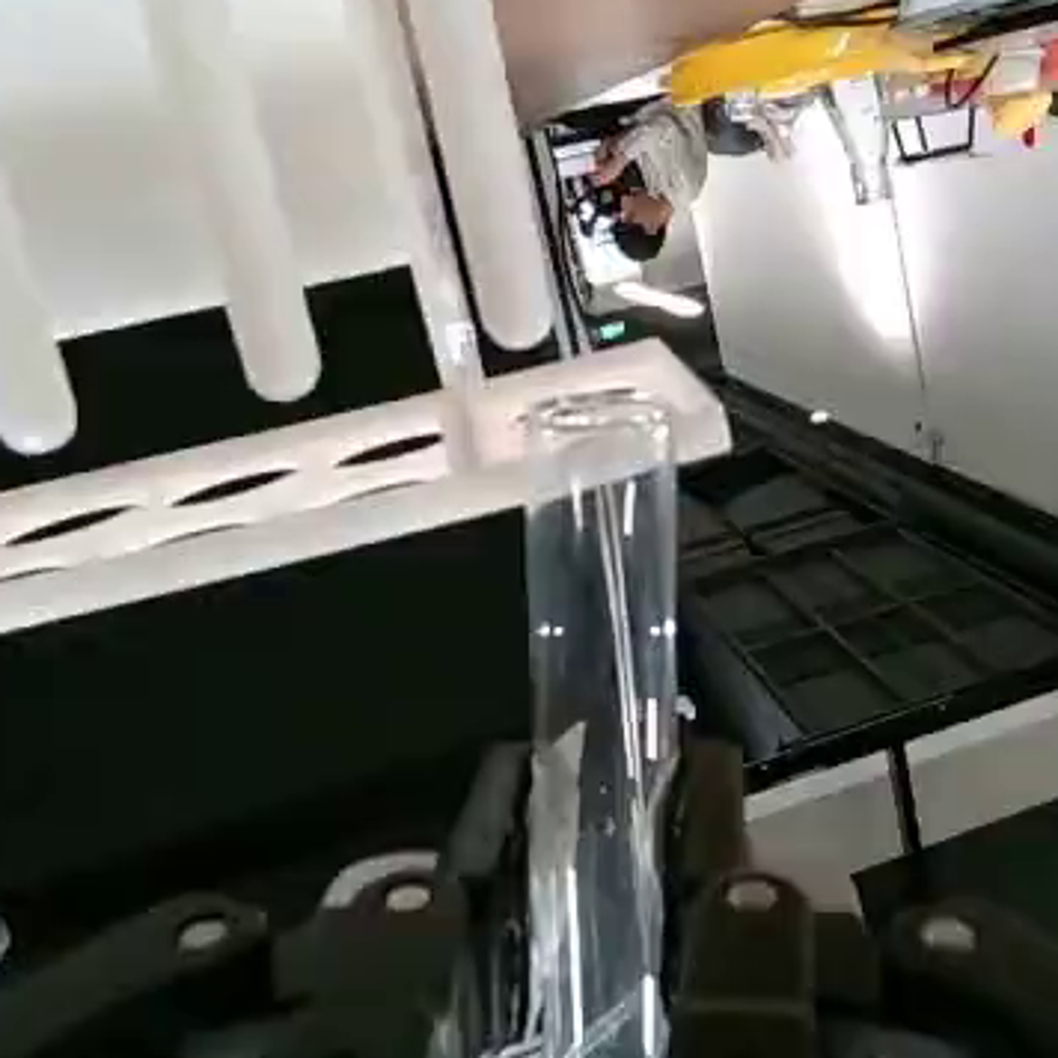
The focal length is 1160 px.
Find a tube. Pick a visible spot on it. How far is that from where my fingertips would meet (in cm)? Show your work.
Where the fingertips would meet: at (616, 803), depth ≈ 15.6 cm
Tube: at (601, 503), depth ≈ 13.6 cm
Ahead = object depth − fingertip depth = 13.6 − 15.6 = -2.0 cm
Right of the fingertips ≈ -0.1 cm
Down from the fingertips ≈ -4.2 cm
Distance = √(ahead² + right² + down²) = √((-2.0)² + (-0.1)² + (-4.2)²) = 4.7 cm
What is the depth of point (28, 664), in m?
1.301
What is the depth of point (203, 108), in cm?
13.0
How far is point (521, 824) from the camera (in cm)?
13.3
